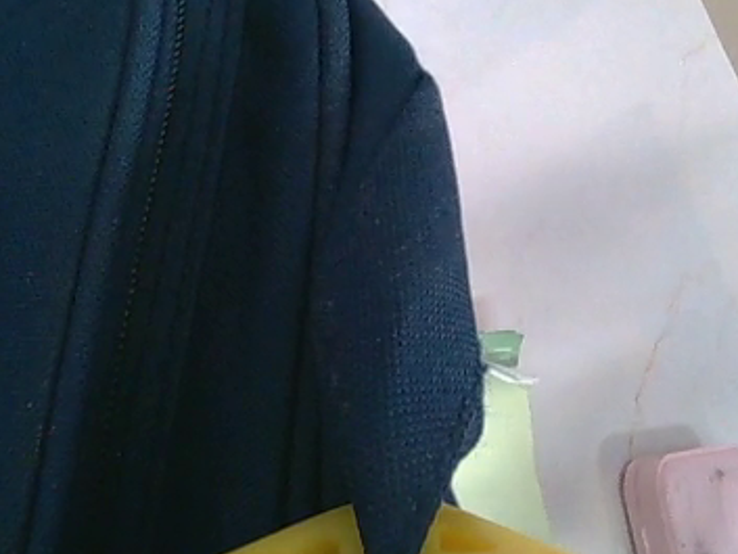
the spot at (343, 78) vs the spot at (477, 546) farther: The spot at (343, 78)
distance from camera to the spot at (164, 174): 127 mm
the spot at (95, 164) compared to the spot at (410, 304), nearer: The spot at (410, 304)
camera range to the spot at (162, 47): 125 mm
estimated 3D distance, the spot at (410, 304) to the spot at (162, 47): 64 mm
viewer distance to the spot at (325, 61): 114 mm
